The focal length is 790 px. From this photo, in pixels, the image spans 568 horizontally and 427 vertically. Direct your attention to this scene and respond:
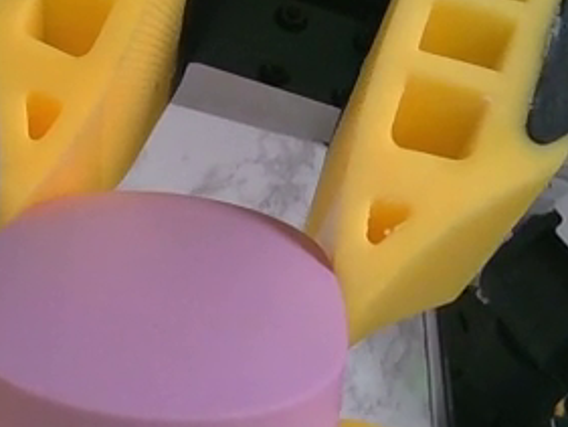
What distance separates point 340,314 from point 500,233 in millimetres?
32

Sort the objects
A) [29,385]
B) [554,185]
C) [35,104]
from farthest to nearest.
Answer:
[554,185]
[35,104]
[29,385]

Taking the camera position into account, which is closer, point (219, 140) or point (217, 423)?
point (217, 423)

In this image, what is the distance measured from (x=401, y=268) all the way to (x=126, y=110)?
4.5 centimetres

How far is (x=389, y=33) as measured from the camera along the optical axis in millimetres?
104

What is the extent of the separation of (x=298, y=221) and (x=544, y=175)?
0.56 m

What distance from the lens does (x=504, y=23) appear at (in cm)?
10.7

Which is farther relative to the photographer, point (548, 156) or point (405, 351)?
point (405, 351)

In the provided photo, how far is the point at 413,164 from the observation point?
9.9 cm

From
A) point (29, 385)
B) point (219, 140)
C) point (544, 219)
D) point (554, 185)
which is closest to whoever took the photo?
point (29, 385)

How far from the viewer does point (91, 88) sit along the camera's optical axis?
98 millimetres

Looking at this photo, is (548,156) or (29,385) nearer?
(29,385)

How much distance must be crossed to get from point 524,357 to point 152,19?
1.482 ft

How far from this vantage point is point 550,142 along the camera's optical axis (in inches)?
4.04

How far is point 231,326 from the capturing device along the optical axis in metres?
0.08

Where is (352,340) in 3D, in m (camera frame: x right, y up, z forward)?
(0.008, -0.016, 0.101)

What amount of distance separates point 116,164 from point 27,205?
2.4cm

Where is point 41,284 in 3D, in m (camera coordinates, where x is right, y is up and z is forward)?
(-0.024, -0.007, 0.076)

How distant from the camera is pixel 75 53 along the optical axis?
0.363ft

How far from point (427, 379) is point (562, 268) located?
143mm

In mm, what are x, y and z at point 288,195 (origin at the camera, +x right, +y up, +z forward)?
(1, 15, 682)

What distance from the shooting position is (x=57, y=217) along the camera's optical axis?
0.09 m

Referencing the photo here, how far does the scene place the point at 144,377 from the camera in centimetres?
6.8
